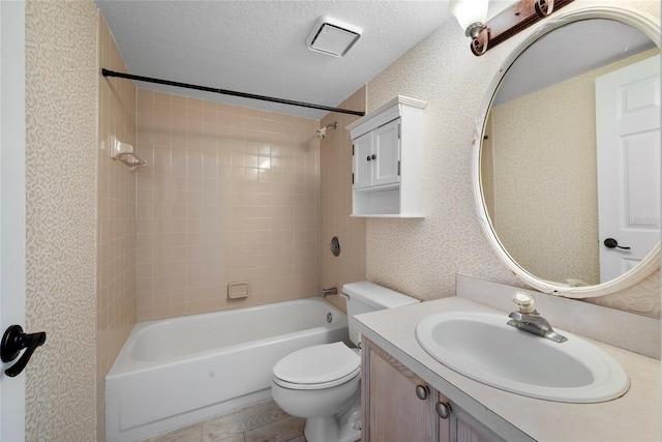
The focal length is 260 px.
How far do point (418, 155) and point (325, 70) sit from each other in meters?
0.92

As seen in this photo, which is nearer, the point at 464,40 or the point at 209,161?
the point at 464,40

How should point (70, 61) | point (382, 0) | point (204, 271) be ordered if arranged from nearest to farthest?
point (70, 61), point (382, 0), point (204, 271)

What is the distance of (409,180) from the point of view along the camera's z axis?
1.42 meters

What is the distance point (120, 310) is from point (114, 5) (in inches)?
65.8

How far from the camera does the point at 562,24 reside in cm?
88

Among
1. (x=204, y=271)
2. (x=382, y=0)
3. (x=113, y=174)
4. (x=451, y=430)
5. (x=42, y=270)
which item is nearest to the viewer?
(x=451, y=430)

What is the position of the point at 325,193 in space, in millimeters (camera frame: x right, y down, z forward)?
(-57, -281, 2611)

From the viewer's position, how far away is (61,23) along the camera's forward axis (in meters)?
0.95

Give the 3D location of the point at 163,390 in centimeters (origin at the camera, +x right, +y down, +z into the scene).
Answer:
(-96, 98, 149)

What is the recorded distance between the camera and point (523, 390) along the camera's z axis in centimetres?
55

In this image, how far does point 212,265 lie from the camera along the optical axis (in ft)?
7.55

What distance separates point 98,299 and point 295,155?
74.0 inches

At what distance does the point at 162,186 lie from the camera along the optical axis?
2141 millimetres

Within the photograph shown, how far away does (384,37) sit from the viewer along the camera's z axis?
4.77 ft

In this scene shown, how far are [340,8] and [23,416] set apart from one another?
1749 mm

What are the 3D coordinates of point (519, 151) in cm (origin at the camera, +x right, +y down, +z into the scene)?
(73, -27, 101)

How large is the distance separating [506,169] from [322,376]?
1.28m

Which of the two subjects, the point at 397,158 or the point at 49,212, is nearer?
the point at 49,212

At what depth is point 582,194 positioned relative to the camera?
0.83 m

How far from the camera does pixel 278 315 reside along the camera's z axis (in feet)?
8.15

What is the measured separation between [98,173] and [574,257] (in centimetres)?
203
